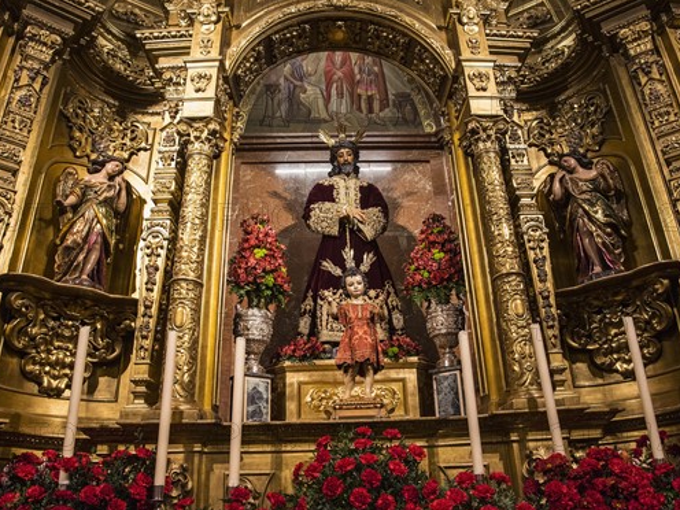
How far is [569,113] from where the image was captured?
8033mm

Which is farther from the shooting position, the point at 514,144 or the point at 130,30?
the point at 130,30

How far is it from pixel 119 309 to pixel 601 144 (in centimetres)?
599

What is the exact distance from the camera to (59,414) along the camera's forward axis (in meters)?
6.06

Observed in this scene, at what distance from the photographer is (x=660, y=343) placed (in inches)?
244

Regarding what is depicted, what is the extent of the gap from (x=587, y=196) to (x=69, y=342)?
5854 mm

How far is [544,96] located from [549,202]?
70.4 inches

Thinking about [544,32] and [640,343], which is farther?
[544,32]

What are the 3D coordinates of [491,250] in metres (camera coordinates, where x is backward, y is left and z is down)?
(-6.56, -1.63, -0.05)

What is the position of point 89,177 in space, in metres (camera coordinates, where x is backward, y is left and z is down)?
(-7.13, 2.88, -0.89)

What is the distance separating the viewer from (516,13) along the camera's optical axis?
9.11 m

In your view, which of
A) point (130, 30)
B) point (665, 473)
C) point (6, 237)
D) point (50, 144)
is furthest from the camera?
point (130, 30)

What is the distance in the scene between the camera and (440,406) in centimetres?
622

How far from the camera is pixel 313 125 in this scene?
1068 cm

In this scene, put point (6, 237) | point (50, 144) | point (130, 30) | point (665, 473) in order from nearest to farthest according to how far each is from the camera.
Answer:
1. point (665, 473)
2. point (6, 237)
3. point (50, 144)
4. point (130, 30)

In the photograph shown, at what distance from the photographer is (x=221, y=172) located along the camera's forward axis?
7.24 metres

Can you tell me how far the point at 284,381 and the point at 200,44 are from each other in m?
4.24

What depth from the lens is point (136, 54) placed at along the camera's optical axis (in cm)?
869

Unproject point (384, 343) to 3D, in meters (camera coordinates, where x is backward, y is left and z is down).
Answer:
(-6.83, -0.50, 0.98)

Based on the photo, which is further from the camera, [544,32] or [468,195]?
[544,32]

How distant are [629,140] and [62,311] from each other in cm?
658

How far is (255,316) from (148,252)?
135cm

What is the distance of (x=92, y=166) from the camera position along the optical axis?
23.5 feet
